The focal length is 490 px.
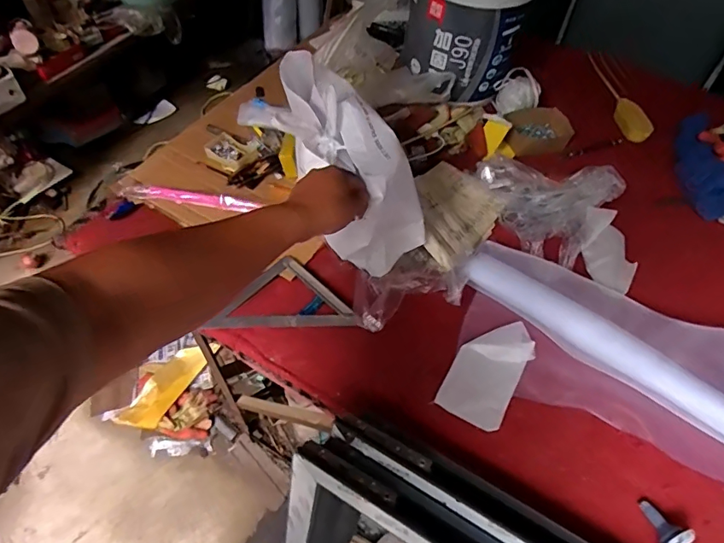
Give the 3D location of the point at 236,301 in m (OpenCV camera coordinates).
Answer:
(-0.222, 0.054, 0.858)

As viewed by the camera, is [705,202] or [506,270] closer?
[506,270]

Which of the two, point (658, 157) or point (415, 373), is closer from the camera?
point (415, 373)

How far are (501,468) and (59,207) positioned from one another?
2066 mm

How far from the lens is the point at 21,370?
283 mm

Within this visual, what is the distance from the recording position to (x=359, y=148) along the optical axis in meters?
0.738

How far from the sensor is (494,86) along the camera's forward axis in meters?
1.183

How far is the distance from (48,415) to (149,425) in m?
1.361

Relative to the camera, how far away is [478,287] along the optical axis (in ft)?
2.801

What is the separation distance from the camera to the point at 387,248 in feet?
2.659

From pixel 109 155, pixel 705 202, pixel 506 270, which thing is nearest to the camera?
pixel 506 270

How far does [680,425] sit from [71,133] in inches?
97.51

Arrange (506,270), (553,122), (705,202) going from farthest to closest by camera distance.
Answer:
1. (553,122)
2. (705,202)
3. (506,270)

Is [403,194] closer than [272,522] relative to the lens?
Yes

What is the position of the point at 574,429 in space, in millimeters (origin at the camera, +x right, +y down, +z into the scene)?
(329, 245, 755)

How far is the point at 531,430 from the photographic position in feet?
2.465

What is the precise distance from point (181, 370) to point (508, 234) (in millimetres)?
1192

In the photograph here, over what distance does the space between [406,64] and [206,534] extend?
137.8cm

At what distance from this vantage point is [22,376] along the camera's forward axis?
0.926ft

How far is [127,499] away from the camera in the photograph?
1.432 metres

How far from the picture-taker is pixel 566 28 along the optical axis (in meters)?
2.305

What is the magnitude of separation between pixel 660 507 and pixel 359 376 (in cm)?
47.1

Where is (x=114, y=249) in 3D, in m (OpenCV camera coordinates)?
(-0.220, -0.019, 0.432)
